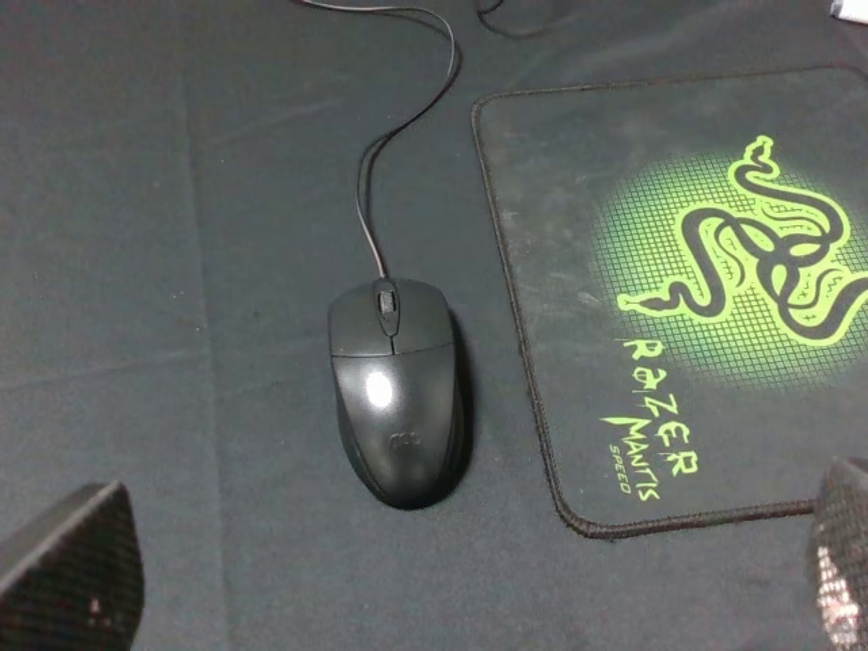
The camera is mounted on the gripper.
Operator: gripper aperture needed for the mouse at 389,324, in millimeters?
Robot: Around 54 millimeters, I'd say.
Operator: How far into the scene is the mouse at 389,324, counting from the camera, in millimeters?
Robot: I'd estimate 373 millimeters.
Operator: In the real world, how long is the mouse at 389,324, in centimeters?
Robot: 11.0 centimeters, roughly.
